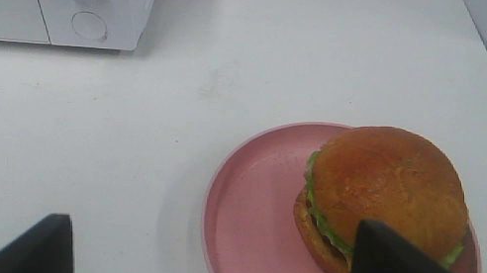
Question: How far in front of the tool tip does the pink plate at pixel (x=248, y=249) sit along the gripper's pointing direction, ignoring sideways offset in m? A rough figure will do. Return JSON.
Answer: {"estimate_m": 0.21}

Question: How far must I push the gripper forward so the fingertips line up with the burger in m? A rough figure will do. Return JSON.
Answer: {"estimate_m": 0.16}

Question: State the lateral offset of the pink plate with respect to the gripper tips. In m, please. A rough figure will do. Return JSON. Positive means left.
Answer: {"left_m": -0.03}

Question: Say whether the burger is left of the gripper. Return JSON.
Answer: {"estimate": false}

